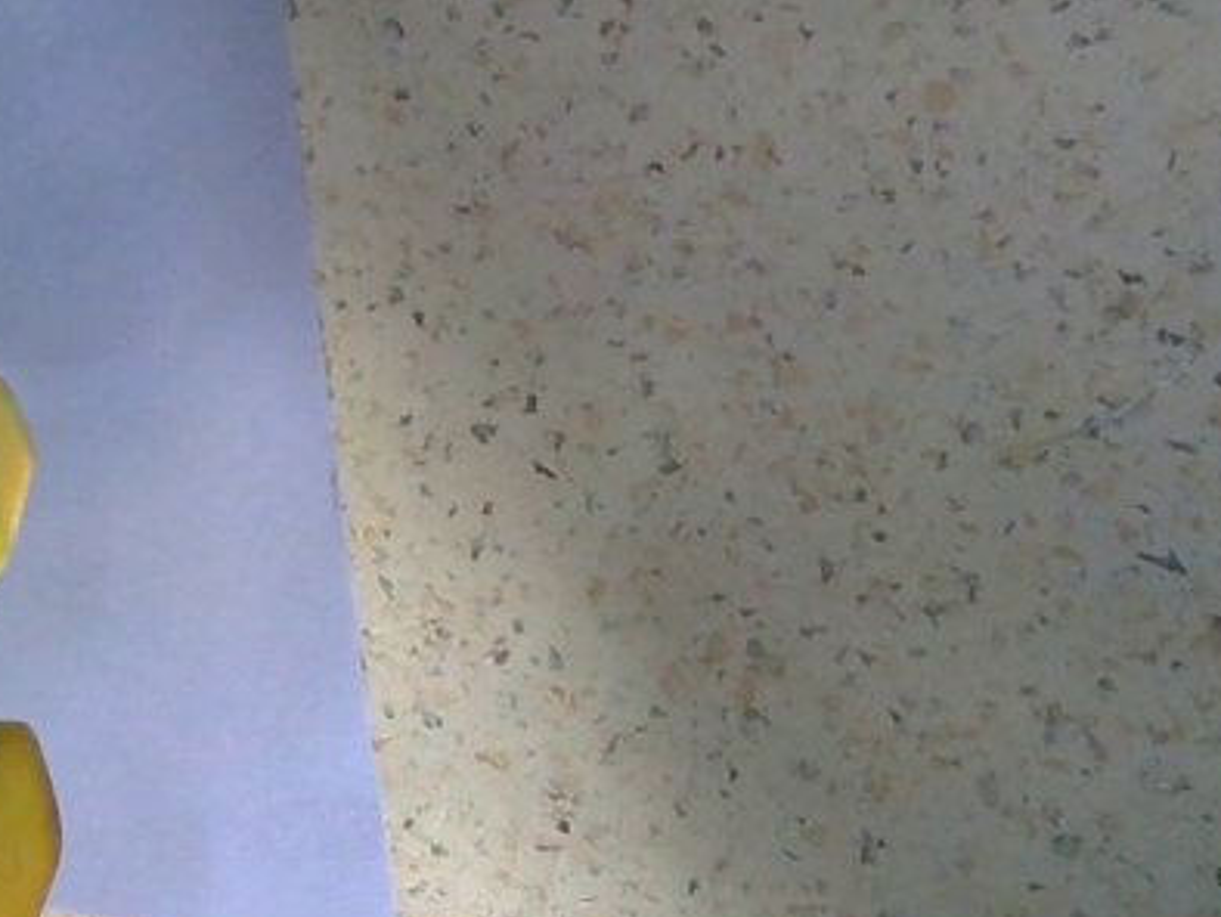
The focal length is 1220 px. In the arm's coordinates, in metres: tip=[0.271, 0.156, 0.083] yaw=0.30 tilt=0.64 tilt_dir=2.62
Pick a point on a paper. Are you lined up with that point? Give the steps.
Paper: pixel (13, 156)
Where the gripper would land, going straight down: (901, 590)
Error right in the image ≈ -0.173 m
Error up in the image ≈ 0.069 m
Image right, in the arm's axes = (cos(yaw), sin(yaw)) = (cos(0.30), sin(0.30)) = (0.955, 0.296)
Image up, in the arm's axes = (-sin(yaw), cos(yaw)) = (-0.296, 0.955)
Move = error right × image right + error up × image up = -0.173 × (0.955, 0.296) + 0.069 × (-0.296, 0.955) = (-0.186, 0.015) m
Goal = tip + move = (0.271, 0.156) + (-0.186, 0.015) = (0.085, 0.171) m
Distance to move = √((-0.186)² + 0.015²) = 0.187 m
Lined up (within 0.02 m)? 0.187 ≥ 0.02, so no
